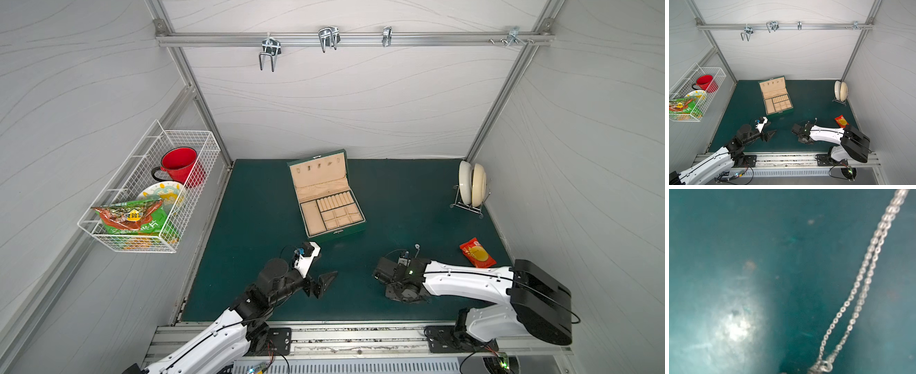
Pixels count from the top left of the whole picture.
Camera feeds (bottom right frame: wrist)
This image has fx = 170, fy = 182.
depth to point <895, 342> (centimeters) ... 9
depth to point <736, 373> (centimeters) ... 9
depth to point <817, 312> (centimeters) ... 8
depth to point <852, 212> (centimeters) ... 8
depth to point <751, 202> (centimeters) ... 8
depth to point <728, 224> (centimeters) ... 8
